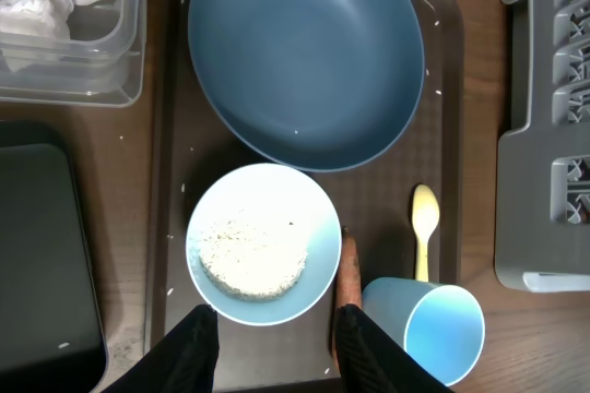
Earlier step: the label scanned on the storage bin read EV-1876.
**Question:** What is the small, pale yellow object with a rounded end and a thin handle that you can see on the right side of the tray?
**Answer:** It is a small spoon.

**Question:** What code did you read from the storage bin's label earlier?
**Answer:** The storage bin's label read EV-1876.

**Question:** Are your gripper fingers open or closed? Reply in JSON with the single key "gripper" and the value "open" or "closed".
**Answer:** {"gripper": "open"}

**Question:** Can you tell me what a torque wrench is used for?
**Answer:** A torque wrench is used to tighten a bolt or nut to a specific torque.

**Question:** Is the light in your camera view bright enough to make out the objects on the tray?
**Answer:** Yes, the scene is lit well enough to make out the objects on the tray clearly.

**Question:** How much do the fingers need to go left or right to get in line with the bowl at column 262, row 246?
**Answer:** Maybe 0.9 centimeters left.

